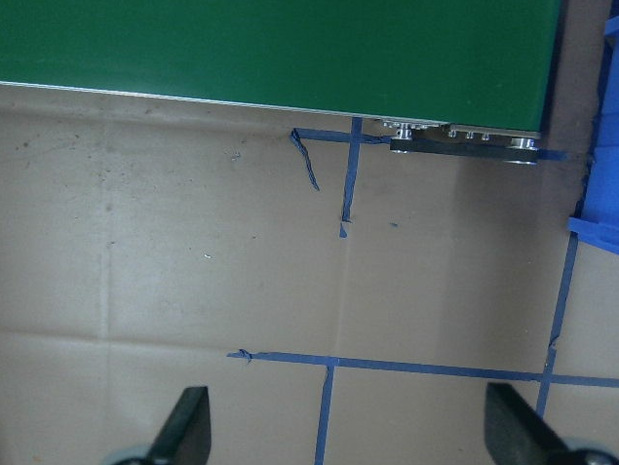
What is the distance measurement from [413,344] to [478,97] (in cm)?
26.1

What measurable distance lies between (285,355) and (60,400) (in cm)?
25.7

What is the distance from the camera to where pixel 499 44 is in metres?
0.372

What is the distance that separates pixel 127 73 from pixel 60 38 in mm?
60

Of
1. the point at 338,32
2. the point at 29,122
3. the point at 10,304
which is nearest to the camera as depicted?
the point at 338,32

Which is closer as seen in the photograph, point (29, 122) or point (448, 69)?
point (448, 69)

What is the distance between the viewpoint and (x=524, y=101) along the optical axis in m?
0.380

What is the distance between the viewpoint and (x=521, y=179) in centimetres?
46.0

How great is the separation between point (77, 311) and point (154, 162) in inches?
7.21

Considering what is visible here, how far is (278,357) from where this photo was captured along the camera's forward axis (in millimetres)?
494

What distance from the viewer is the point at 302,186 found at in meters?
0.462

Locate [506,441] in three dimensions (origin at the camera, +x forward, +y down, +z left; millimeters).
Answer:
(129, 60, -56)

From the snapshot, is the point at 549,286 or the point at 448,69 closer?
the point at 448,69

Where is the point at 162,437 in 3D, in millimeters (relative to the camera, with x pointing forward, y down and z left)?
(115, 52, 37)

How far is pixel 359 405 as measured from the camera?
1.653 ft

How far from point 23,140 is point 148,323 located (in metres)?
0.224

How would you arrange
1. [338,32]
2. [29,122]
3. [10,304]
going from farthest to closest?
[10,304] → [29,122] → [338,32]

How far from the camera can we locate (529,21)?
0.369m

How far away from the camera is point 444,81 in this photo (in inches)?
14.84

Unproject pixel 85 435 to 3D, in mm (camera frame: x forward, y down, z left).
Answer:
(513, 230, 254)

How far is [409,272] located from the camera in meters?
0.477

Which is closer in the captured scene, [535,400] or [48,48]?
[48,48]

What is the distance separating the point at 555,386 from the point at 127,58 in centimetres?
54.1
